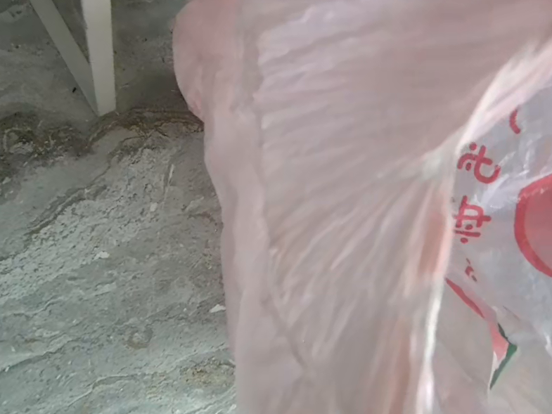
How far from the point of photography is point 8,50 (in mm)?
335

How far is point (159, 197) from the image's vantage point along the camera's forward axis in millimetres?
344

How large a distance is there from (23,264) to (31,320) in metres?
0.031

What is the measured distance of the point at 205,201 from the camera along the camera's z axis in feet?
1.154

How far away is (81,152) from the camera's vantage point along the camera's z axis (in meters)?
0.336

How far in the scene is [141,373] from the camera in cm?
32.2

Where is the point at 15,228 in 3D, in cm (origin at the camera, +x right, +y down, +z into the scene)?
(-14.8, 1.0, 31.8)

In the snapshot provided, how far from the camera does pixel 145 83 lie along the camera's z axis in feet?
1.166

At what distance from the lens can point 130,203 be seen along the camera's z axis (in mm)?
338

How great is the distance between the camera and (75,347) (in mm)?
315

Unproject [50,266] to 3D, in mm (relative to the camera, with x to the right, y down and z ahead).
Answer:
(-129, 31, 319)

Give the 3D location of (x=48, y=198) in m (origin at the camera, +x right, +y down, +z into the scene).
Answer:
(-0.134, -0.007, 0.326)

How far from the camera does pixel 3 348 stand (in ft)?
1.004
